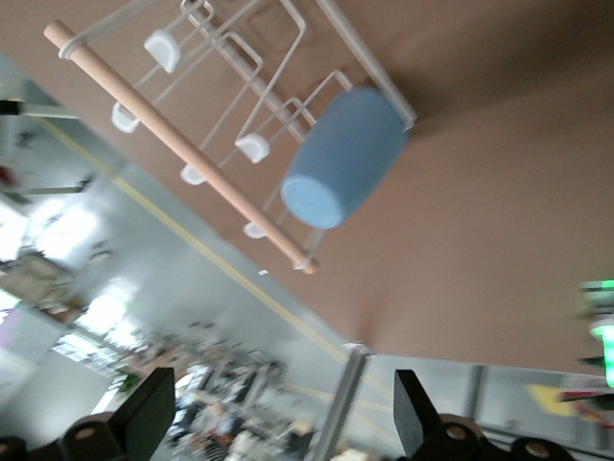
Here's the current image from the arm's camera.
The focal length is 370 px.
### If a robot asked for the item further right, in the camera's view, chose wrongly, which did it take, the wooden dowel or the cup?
The wooden dowel.

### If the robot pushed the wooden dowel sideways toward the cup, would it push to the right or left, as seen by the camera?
Right.

